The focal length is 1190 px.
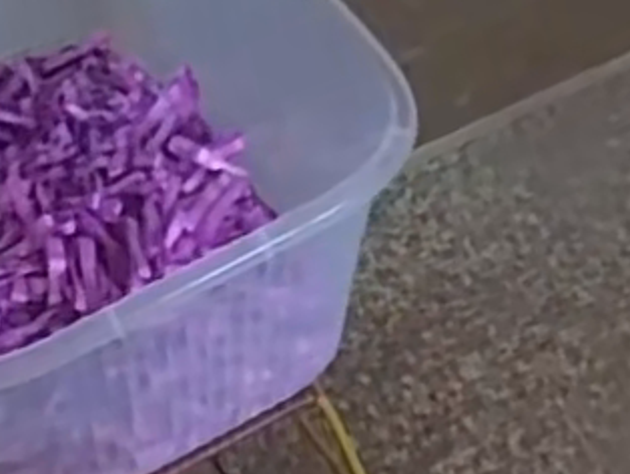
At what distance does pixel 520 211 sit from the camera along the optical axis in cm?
144.2

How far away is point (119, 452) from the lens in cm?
77.4

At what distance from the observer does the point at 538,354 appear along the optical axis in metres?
1.308

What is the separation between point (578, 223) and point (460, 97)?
0.858 feet

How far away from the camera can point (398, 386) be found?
126.2cm

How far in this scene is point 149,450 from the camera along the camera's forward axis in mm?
769

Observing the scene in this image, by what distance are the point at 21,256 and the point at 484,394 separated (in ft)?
2.015

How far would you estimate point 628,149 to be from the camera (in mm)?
1508

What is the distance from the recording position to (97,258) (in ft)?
2.653

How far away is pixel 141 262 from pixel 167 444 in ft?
0.414

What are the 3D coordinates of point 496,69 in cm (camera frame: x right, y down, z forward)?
(23.6, -22.0, 161.1)

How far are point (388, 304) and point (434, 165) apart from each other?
25.2 cm

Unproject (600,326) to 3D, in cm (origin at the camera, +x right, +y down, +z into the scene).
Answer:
(30.7, 9.8, 133.9)

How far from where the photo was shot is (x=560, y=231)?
1419 mm

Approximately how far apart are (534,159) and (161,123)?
0.716 m

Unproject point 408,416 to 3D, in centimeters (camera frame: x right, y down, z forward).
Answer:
(9.4, 18.5, 124.2)

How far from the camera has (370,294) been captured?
4.423 ft
